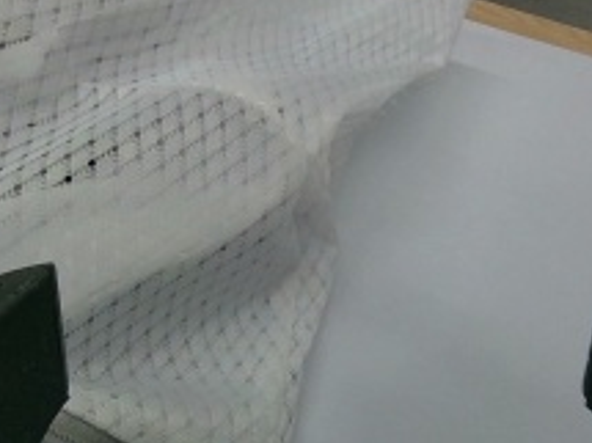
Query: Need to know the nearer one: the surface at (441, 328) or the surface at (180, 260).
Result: the surface at (180, 260)
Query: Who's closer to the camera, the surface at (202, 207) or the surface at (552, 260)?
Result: the surface at (202, 207)
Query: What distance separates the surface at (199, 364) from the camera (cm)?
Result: 18.1 cm
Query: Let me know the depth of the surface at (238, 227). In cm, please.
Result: 17.7 cm
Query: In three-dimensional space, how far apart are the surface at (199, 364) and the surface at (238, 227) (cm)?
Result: 4.4 cm
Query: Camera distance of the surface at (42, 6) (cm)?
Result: 17.7 cm
